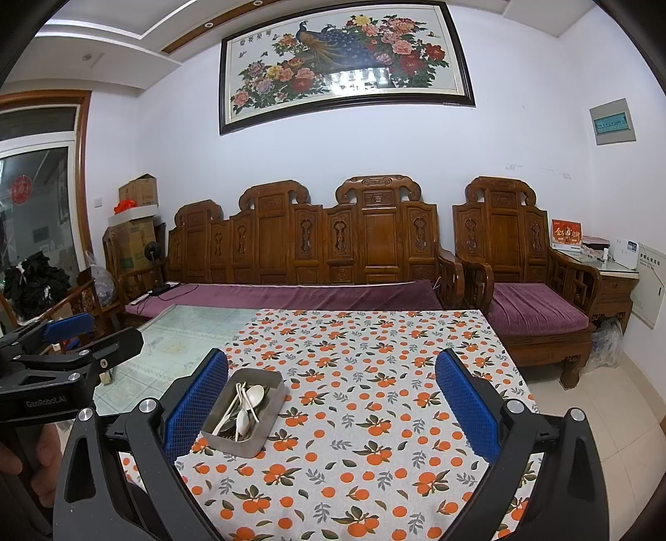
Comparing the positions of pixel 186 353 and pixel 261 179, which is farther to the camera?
pixel 261 179

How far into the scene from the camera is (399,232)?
147.3cm

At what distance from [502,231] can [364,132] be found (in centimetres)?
105.9

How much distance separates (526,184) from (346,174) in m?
1.195

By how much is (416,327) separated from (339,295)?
0.647 metres

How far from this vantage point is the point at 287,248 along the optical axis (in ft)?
5.409

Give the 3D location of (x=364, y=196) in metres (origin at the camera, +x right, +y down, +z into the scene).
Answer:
(0.204, -0.517, 1.500)

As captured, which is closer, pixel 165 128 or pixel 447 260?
pixel 447 260

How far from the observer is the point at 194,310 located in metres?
1.044

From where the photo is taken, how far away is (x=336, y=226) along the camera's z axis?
1.564 meters

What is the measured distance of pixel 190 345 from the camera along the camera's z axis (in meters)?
0.766

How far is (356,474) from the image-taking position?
33.1cm

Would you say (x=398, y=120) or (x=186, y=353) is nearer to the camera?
(x=186, y=353)

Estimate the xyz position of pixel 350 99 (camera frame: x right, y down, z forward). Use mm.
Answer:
(124, -1160, 1342)

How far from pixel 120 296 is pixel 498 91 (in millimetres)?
3054

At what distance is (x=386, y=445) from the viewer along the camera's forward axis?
382mm

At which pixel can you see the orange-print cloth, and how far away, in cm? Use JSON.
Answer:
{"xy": [374, 395], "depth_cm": 51.6}

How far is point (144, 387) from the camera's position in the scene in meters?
0.539
